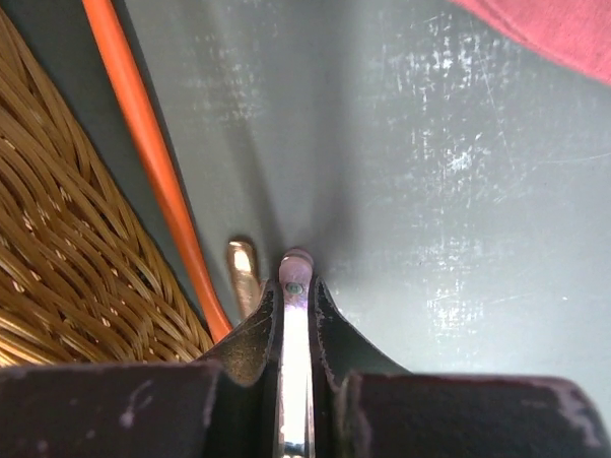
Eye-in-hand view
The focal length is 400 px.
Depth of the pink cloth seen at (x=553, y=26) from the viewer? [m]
About 0.089 m
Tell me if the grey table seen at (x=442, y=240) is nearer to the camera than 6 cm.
Nope
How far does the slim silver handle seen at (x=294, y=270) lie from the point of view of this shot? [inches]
About 5.5 in
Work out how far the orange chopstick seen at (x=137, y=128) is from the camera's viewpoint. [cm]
About 11.5 cm
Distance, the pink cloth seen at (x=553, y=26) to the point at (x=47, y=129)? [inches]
About 5.0 in
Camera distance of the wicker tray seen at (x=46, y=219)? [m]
About 0.105 m
